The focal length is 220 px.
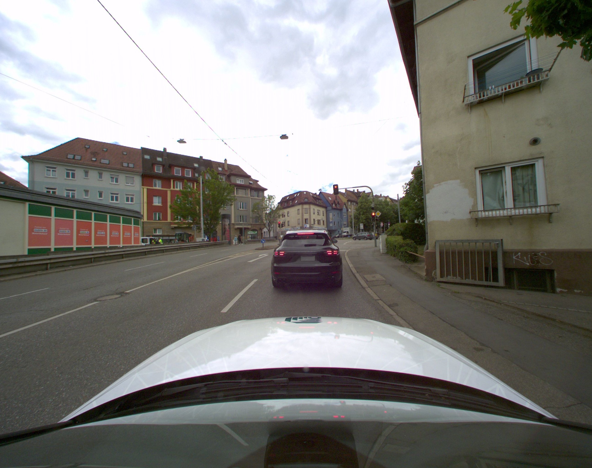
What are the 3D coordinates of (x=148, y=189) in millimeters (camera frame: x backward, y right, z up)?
(-43631, -29825, 8363)

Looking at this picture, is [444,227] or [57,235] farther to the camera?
[57,235]

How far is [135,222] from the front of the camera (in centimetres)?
1850

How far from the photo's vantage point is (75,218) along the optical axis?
13298 millimetres

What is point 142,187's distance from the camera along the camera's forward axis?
141ft

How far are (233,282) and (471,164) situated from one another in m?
7.50

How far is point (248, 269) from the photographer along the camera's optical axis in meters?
9.63

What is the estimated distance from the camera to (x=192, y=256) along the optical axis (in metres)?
16.4

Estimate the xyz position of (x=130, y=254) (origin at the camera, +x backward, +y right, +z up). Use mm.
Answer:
(-15196, -11598, -1504)

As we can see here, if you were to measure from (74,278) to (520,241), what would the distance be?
14.4m

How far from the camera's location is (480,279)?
18.4 ft

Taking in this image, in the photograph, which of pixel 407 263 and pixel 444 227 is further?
pixel 407 263

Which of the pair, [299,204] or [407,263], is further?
[299,204]

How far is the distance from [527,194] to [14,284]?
15.9 meters

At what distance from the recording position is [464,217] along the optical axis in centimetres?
588

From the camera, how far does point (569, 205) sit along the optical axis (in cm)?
483

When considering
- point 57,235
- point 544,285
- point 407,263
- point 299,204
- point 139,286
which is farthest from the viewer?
point 299,204

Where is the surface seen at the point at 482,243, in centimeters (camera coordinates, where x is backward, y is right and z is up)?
(-555, 456, -25)

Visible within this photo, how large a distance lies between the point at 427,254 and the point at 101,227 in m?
19.3

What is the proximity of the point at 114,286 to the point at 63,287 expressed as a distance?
201 cm

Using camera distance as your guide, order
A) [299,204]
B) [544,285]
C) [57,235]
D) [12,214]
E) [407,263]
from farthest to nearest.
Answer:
[299,204] → [57,235] → [12,214] → [407,263] → [544,285]

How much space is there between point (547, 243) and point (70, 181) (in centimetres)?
5504

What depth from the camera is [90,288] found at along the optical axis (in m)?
6.70
